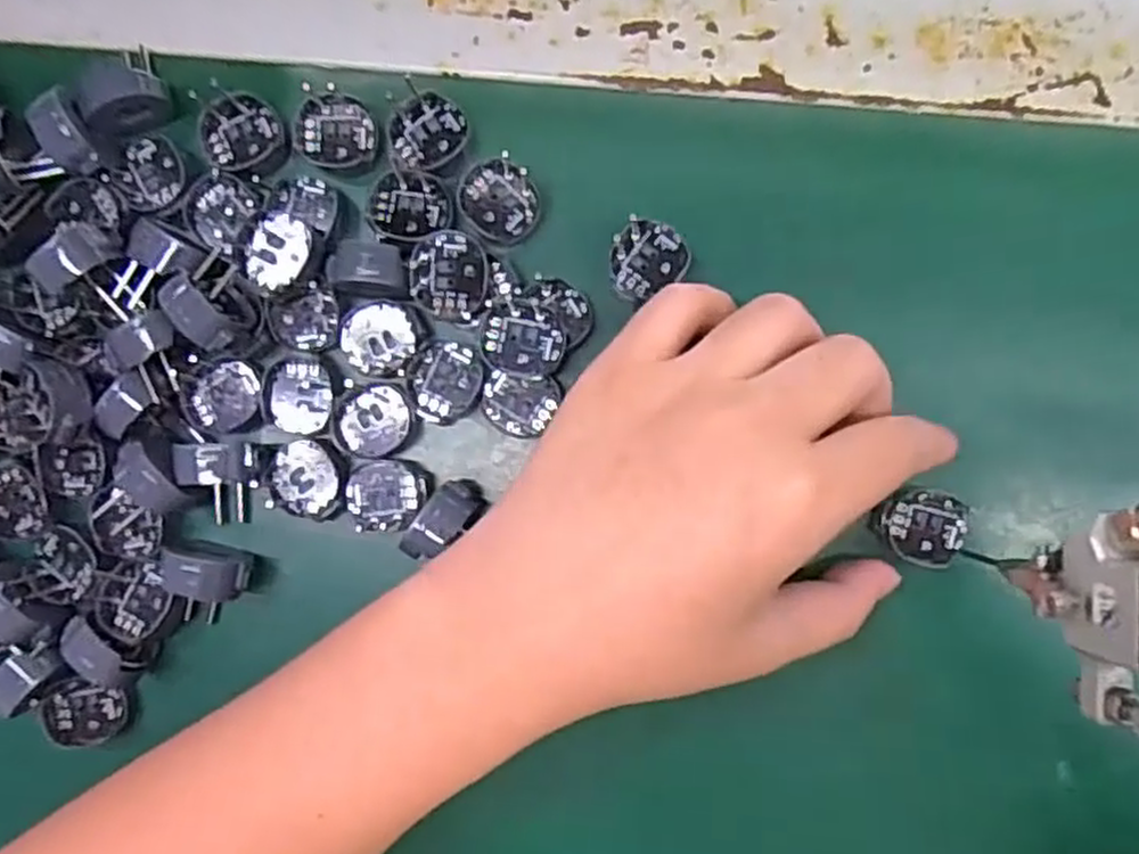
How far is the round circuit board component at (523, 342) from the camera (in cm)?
28.1
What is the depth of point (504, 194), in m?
0.290
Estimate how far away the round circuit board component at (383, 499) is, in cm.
29.7
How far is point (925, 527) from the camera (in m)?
0.282
